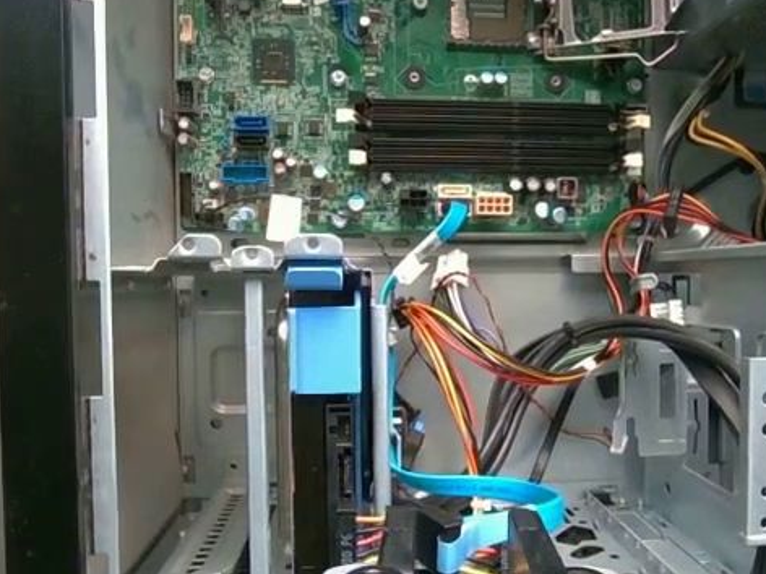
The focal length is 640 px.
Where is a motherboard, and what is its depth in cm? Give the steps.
Location: (365, 80)
Endpoints: (177, 69), (645, 69)
Size in pixels = 645 - 177 = 468 px
True size: about 24.9 cm
Depth = focal length * true size / size in pixels = 640 * 24.9 / 468 = 34.1 cm
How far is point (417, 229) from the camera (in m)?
0.342
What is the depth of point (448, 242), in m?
0.354
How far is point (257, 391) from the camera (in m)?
0.197
